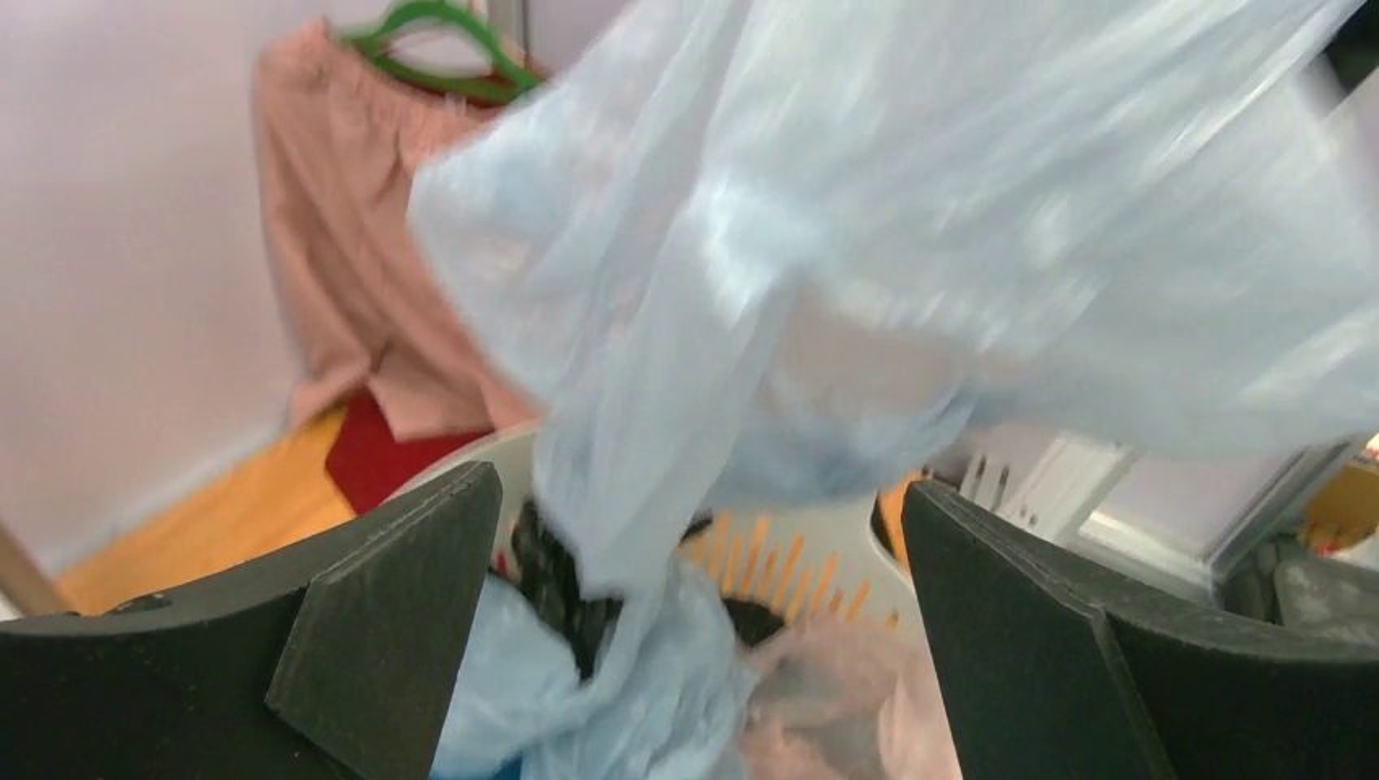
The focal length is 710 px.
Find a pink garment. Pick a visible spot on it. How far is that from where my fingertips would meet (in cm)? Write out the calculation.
Where the fingertips would meet: pixel (698, 485), depth ≈ 14.9 cm
Pink garment: pixel (352, 129), depth ≈ 64.3 cm
Forward = object depth − fingertip depth = 64.3 − 14.9 = 49.4 cm
Right of the fingertips ≈ -32.3 cm
Down from the fingertips ≈ -26.6 cm
Straight-line distance = √(forward² + right² + down²) = √(49.4² + (-32.3)² + (-26.6)²) = 64.7 cm
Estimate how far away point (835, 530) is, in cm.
46.1
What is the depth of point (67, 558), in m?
0.666
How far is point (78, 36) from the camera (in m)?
0.539
